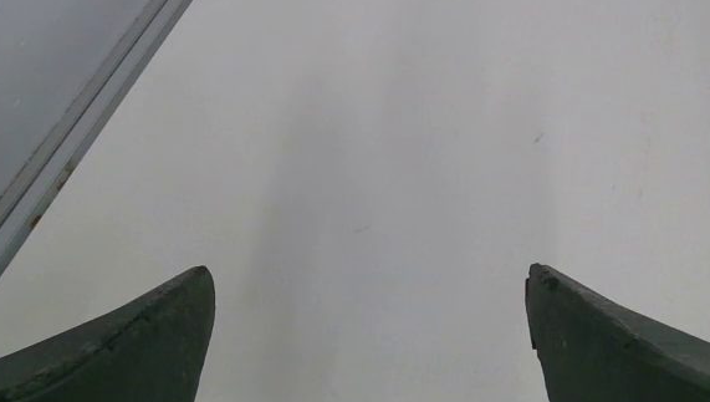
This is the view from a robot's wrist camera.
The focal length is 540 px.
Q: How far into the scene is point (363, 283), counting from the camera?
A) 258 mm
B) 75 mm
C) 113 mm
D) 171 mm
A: A
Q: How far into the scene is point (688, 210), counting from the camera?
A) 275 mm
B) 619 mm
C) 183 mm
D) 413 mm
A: A
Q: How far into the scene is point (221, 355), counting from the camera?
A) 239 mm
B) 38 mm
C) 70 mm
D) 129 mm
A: A
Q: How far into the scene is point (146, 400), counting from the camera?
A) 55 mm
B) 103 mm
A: B
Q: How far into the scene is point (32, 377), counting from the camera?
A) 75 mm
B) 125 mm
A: A
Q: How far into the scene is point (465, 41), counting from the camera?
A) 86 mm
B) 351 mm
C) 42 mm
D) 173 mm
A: B
